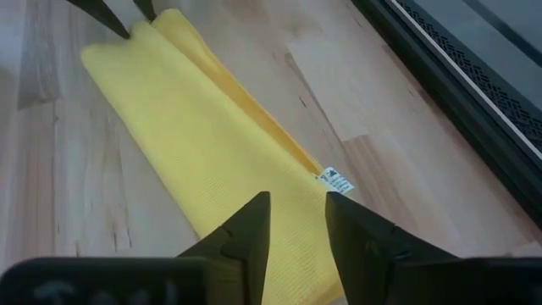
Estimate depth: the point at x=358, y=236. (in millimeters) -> ~76 millimeters
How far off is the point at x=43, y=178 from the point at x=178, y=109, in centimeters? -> ~12.0 centimeters
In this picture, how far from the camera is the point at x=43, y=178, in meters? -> ~0.220 meters
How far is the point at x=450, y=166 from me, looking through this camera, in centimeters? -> ~21.1 centimeters
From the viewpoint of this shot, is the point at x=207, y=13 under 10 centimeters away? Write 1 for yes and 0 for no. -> 0
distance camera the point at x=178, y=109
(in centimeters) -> ~23.5 centimeters
